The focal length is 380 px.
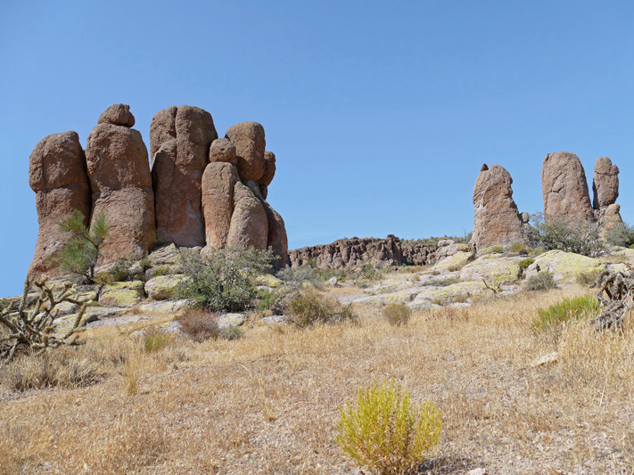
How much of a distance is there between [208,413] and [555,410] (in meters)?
3.35

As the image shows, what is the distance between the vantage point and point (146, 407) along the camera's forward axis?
14.2ft

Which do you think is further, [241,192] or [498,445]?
[241,192]

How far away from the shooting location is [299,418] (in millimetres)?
3718

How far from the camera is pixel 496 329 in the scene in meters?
6.64

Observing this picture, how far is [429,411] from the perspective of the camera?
8.74 feet

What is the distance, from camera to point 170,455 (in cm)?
313

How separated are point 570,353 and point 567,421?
1512 millimetres

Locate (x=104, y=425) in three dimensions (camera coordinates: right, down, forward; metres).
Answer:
(-2.04, 1.81, 3.74)

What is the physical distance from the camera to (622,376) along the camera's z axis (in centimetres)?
338

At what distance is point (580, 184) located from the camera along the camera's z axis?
3364 centimetres

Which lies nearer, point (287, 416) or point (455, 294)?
point (287, 416)

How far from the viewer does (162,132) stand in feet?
87.2

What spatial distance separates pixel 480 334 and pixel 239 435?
4.58 meters

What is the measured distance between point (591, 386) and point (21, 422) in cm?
559

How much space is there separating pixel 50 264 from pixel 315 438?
80.0 ft

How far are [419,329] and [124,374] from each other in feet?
18.0

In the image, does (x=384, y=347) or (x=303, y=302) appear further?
(x=303, y=302)

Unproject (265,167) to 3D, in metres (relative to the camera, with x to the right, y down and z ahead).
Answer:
(-3.91, -5.28, 29.07)

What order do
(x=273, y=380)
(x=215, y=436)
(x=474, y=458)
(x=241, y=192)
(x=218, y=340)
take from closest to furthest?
(x=474, y=458) < (x=215, y=436) < (x=273, y=380) < (x=218, y=340) < (x=241, y=192)

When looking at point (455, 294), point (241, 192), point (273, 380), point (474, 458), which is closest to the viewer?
point (474, 458)

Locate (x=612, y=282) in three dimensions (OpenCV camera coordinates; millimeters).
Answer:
(4550, 688, 5694)

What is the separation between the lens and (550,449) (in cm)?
257
